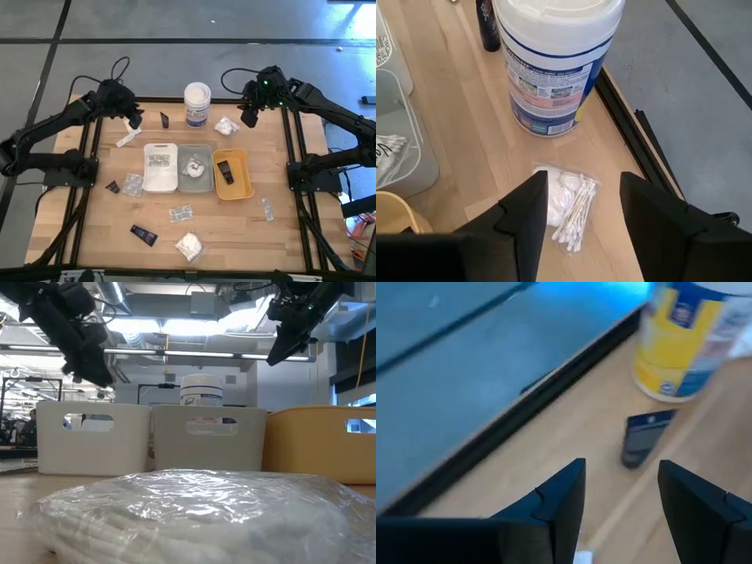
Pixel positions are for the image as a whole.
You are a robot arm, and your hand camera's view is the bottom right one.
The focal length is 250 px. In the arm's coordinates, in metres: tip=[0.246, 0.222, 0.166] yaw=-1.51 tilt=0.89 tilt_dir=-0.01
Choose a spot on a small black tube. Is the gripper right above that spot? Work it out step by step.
Small black tube: at (644, 435)
Spot straight below the gripper: (596, 531)
Error right in the picture ≈ 0.039 m
Error up in the picture ≈ 0.072 m
Picture right, in the arm's axes = (cos(yaw), sin(yaw)) = (cos(-1.51), sin(-1.51)) = (0.061, -0.998)
Picture up, in the arm's axes = (-sin(yaw), cos(yaw)) = (0.998, 0.061)
Move = error right · picture right + error up · picture up = 0.039 · (0.061, -0.998) + 0.072 · (0.998, 0.061) = (0.074, -0.035) m
Goal = tip + move = (0.246, 0.222) + (0.074, -0.035) = (0.320, 0.187) m
Distance to move = √(0.074² + (-0.035)²) = 0.082 m
Lined up (within 0.02 m)? 0.082 ≥ 0.02, so no
